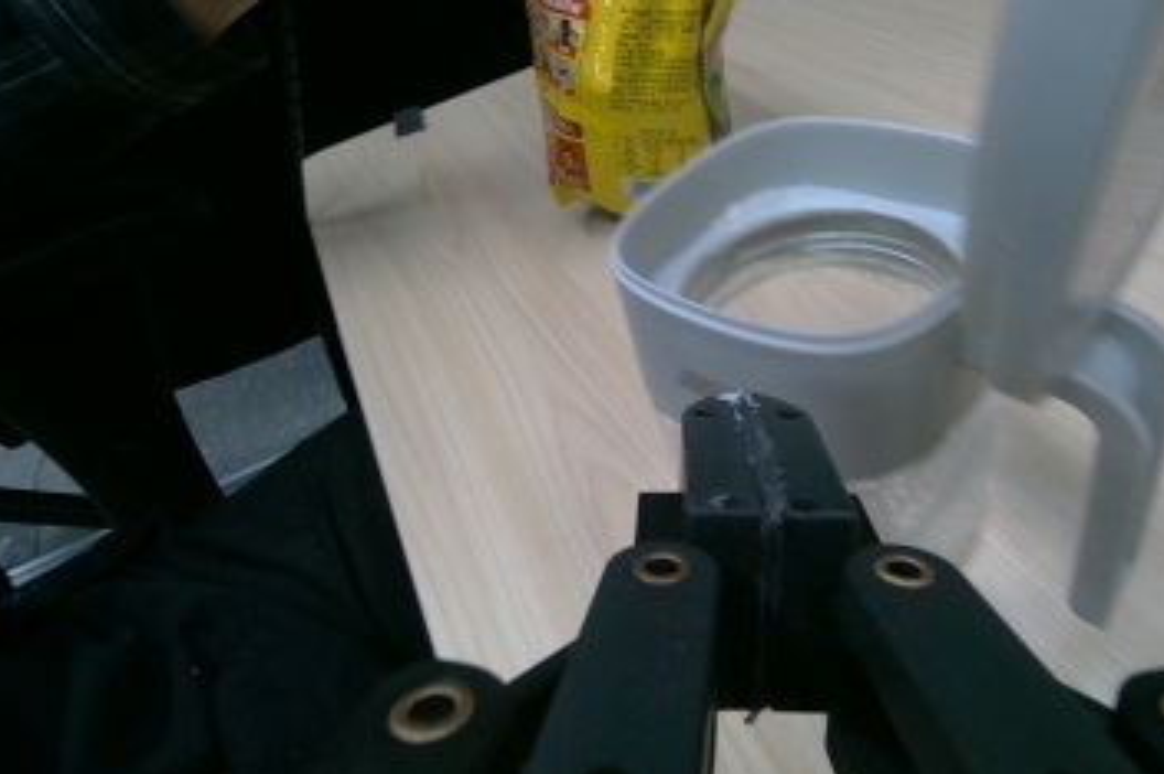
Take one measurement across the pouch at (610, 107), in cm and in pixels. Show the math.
Real size ~ 8.5 cm
Endpoints: (543, 107), (725, 107)
Size in the image = 725 - 543 = 182 px
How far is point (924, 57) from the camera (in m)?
0.424
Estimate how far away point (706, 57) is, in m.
0.299
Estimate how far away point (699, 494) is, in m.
0.084
